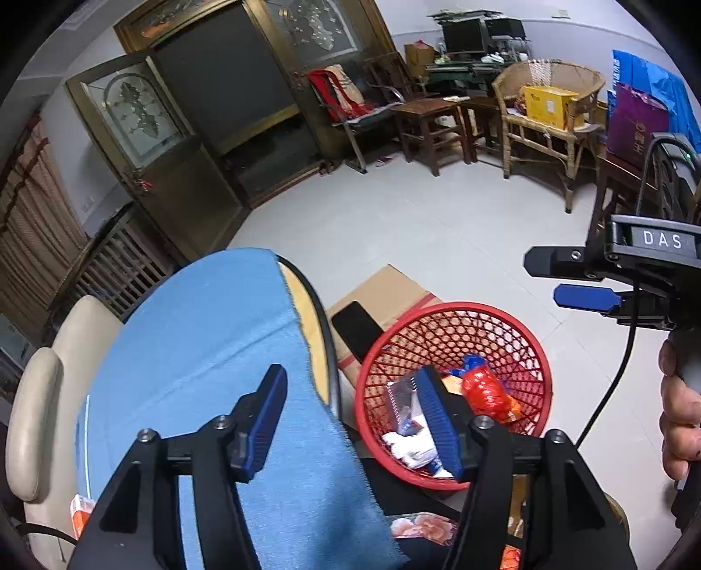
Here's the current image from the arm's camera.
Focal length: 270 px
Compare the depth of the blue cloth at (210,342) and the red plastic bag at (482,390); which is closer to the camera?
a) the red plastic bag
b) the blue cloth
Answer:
a
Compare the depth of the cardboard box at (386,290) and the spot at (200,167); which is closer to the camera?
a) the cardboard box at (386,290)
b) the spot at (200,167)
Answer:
a
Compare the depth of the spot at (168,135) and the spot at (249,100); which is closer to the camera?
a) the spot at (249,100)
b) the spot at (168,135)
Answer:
b
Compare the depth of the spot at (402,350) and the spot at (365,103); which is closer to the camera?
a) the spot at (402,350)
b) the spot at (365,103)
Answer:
a
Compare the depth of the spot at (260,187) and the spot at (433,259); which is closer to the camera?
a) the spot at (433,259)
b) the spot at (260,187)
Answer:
a
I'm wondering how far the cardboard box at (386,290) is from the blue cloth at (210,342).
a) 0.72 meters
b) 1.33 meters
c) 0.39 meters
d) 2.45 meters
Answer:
c
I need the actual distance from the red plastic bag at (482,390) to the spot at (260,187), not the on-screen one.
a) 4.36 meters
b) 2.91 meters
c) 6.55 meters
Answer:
b
